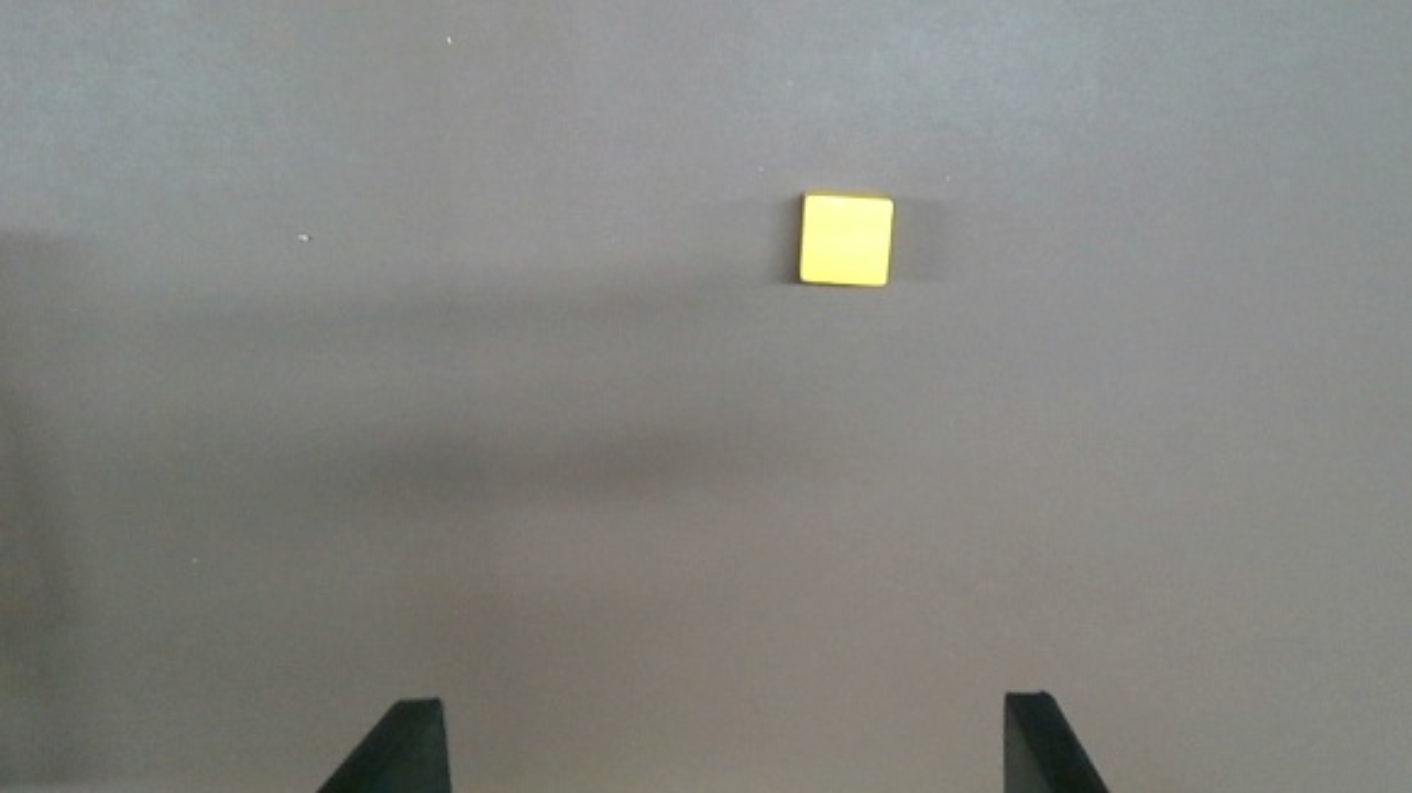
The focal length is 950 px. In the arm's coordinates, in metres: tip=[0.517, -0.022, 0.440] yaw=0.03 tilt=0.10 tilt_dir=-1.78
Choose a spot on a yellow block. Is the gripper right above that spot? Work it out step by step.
Yellow block: at (845, 245)
Where the gripper would land: (781, 312)
Offset right in the picture ≈ 0.039 m
Offset up in the picture ≈ 0.045 m
Picture right, in the arm's axes = (cos(yaw), sin(yaw)) = (cos(0.03), sin(0.03)) = (1.000, 0.030)
Picture up, in the arm's axes = (-sin(yaw), cos(yaw)) = (-0.030, 1.000)
Move = offset right * picture right + offset up * picture up = 0.039 * (1.000, 0.030) + 0.045 * (-0.030, 1.000) = (0.038, 0.046) m
Target = tip + move = (0.517, -0.022) + (0.038, 0.046) = (0.555, 0.024) m
Distance to move = sqrt(0.038^2 + 0.046^2) = 0.060 m
Lined up (within 0.02 m)? 0.060 >= 0.02, so no
